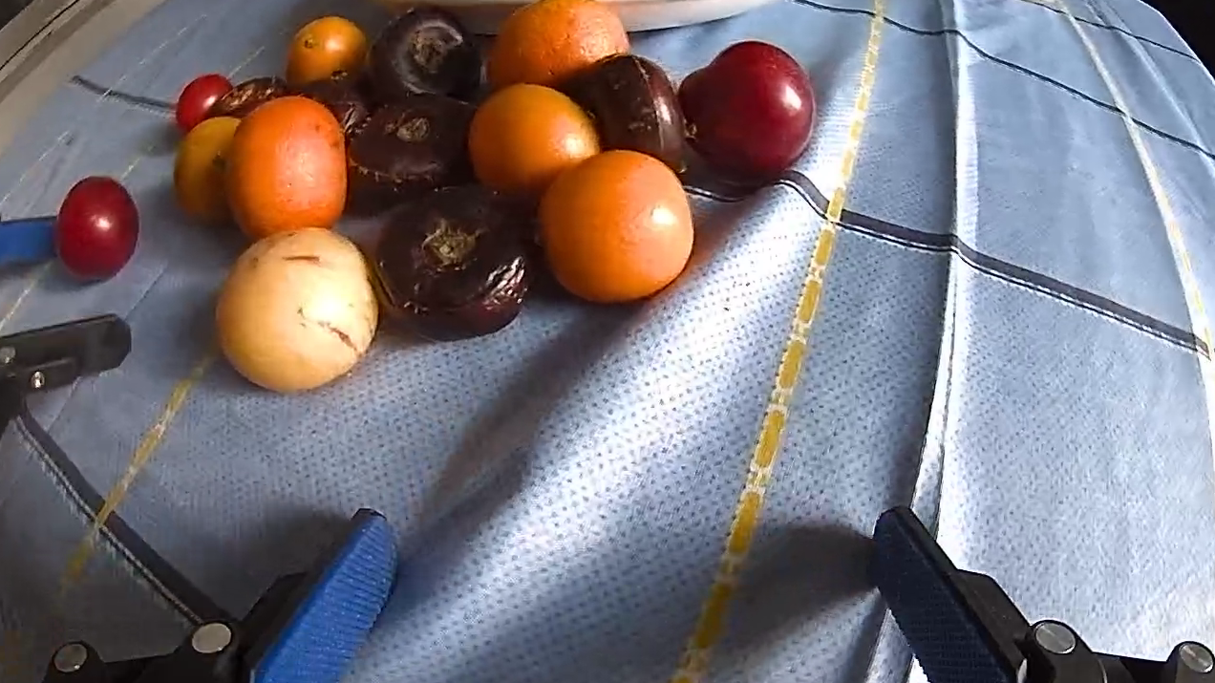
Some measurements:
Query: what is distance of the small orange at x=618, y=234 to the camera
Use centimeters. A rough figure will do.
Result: Around 13 cm.
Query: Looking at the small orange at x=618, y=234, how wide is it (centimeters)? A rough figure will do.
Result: Probably around 4 cm.
